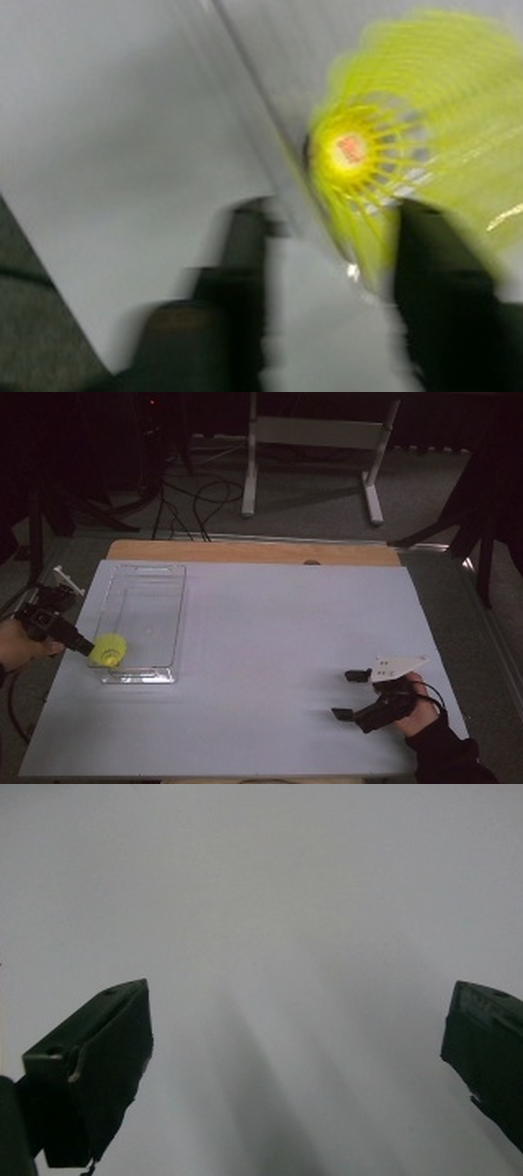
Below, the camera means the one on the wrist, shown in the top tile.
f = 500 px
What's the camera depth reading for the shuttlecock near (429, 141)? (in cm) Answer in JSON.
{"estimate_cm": 20.5}

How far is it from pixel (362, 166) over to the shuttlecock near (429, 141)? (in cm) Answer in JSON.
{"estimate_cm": 3.1}

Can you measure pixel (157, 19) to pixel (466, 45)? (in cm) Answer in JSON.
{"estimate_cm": 12.1}

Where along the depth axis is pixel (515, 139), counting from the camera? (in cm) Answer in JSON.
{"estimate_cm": 21.1}

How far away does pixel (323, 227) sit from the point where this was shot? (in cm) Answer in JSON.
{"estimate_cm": 20.5}

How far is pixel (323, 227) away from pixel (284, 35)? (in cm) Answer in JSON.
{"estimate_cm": 7.6}

